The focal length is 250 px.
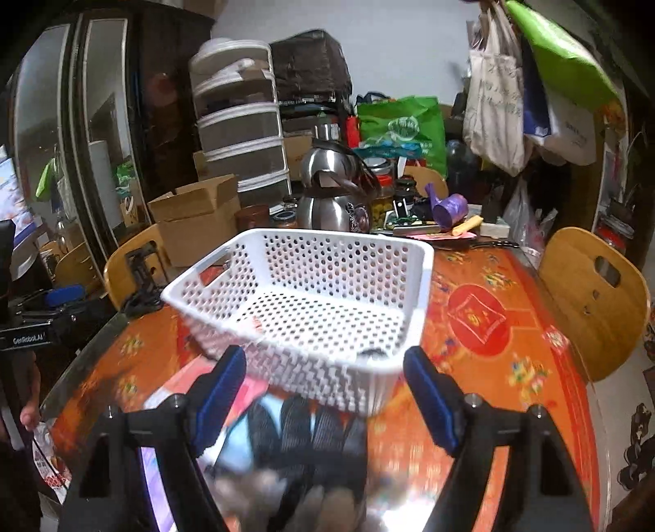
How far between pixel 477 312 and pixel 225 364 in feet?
1.290

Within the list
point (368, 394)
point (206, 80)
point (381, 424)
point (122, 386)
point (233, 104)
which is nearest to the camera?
point (368, 394)

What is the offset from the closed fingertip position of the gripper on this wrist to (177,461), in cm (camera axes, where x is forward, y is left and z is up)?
(-8.4, 4.0, -1.2)

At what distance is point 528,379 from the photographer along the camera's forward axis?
23.4cm

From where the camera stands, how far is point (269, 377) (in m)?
0.256

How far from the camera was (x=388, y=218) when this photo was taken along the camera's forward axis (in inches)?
23.04

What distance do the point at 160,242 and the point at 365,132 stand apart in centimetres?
95.6

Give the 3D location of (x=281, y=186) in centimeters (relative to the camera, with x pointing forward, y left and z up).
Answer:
(66.7, 12.2, 26.8)

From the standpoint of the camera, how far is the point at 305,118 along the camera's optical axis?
841 mm

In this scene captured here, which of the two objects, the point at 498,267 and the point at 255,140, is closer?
the point at 498,267

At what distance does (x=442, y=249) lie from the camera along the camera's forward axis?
1.762 ft

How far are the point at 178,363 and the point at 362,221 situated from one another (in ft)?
1.384

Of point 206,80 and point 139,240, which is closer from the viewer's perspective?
point 206,80

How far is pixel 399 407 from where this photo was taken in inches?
9.97

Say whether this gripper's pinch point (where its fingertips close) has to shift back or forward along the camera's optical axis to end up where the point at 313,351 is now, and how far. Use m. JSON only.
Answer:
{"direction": "forward", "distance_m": 0.055}

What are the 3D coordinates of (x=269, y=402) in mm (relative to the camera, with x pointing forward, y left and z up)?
(240, 58, -129)

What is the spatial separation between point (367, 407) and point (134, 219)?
2.058 meters

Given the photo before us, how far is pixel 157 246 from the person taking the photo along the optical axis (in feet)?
2.224

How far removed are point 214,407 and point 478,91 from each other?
90.6cm

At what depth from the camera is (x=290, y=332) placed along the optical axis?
0.365m

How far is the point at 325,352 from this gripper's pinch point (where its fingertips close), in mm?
54

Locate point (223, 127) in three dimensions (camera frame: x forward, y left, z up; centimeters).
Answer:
(51.7, 25.8, 39.1)

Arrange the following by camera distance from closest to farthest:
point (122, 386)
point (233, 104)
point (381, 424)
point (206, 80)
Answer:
1. point (381, 424)
2. point (122, 386)
3. point (206, 80)
4. point (233, 104)

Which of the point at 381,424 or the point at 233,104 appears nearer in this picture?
the point at 381,424

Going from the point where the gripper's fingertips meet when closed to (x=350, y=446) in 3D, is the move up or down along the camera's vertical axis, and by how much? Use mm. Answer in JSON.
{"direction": "down", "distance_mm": 116}

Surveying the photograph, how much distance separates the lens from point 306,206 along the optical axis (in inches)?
19.59

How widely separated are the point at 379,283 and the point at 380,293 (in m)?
0.017
